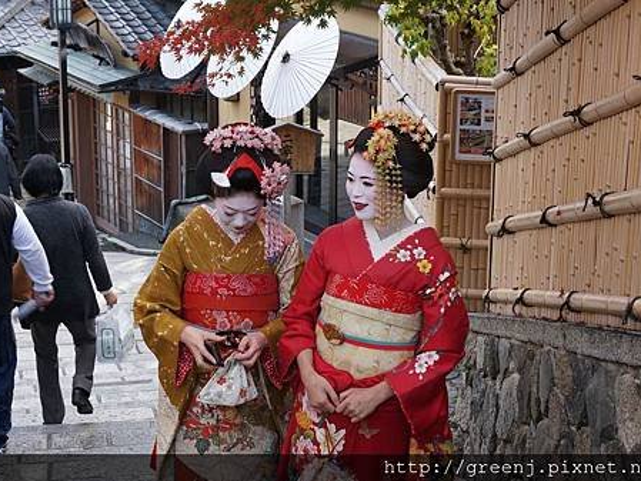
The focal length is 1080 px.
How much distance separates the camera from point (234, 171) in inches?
194

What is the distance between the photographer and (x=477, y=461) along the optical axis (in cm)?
651

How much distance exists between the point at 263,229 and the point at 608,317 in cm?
161

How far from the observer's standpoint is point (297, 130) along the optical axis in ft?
36.2

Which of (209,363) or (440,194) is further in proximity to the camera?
(440,194)

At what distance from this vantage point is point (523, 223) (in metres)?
6.48

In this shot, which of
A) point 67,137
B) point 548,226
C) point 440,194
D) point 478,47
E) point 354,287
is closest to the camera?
point 354,287

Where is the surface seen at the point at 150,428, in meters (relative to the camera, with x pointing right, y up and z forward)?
(-1.14, -1.26, 7.26)

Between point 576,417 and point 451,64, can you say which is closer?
point 576,417

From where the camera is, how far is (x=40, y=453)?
6.65m

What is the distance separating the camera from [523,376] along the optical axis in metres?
5.93

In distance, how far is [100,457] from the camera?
259 inches

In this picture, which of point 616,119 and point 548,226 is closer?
point 616,119

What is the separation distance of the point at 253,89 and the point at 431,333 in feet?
42.4

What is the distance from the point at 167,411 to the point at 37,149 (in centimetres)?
2215

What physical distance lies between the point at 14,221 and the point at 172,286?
1.85 meters

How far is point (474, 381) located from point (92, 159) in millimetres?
17856

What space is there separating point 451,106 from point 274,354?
409 cm

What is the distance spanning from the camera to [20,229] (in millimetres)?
6498

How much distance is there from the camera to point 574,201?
5.52m

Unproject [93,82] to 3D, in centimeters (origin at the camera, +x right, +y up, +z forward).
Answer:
(-394, 275, 1882)

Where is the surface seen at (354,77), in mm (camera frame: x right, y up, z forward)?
(490, 2328, 15517)

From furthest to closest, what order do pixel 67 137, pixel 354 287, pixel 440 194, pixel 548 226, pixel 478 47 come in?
pixel 67 137 > pixel 478 47 > pixel 440 194 > pixel 548 226 > pixel 354 287
